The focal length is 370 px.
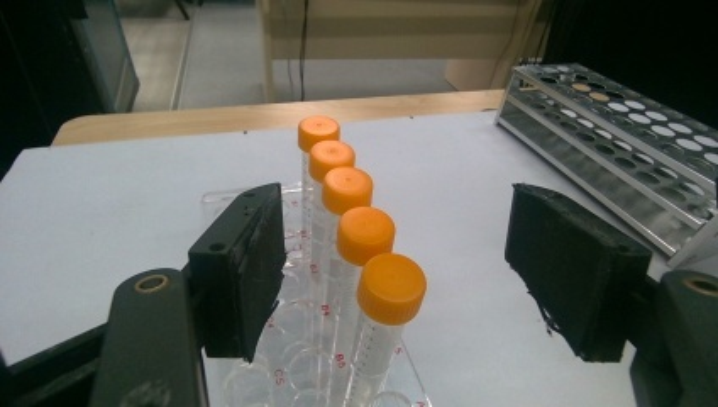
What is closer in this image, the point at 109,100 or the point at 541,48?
the point at 109,100

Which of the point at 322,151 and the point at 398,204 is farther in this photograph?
the point at 398,204

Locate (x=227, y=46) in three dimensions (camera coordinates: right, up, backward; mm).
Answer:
(-907, 1086, -2530)

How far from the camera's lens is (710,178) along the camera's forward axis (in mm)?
268

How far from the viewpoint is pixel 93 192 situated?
0.305 meters

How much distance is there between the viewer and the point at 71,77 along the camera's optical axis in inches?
44.20

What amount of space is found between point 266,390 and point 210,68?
2.434 meters

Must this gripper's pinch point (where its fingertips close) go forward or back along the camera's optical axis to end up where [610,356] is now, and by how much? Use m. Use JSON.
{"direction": "back", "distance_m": 0.035}

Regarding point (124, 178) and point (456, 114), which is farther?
point (456, 114)

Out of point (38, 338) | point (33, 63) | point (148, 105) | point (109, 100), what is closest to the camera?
point (38, 338)

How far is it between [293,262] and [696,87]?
4.163 ft

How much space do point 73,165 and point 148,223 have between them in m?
0.115

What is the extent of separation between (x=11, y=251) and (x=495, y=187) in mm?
394

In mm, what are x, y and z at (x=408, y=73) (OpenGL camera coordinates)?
(326, 848, -2398)

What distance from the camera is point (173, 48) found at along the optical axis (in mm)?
2431

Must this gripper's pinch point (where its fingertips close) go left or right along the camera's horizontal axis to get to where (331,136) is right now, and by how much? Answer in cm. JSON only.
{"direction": "left", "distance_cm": 2.3}

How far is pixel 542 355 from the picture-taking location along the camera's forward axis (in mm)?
230

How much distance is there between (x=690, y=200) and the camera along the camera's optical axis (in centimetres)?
28.6

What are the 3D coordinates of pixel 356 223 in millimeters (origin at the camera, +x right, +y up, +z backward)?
(-1, -7, -133)

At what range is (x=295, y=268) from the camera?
178 millimetres

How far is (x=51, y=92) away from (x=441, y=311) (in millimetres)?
1346

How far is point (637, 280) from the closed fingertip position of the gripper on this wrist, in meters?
0.062

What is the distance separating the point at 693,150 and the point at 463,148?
19.4 cm

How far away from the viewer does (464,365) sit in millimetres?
221

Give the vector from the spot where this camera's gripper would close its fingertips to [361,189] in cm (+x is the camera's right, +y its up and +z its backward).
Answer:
(-0.9, 0.8, -3.6)

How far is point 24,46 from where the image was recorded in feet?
3.238

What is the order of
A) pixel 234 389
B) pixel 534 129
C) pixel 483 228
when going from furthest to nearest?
1. pixel 534 129
2. pixel 483 228
3. pixel 234 389
